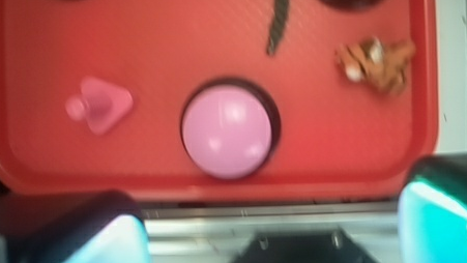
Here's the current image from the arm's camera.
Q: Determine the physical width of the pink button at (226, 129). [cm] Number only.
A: 7
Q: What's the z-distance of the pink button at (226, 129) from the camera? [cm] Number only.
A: 26
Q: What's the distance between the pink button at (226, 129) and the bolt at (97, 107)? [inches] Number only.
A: 4
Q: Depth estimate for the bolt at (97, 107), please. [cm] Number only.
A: 27
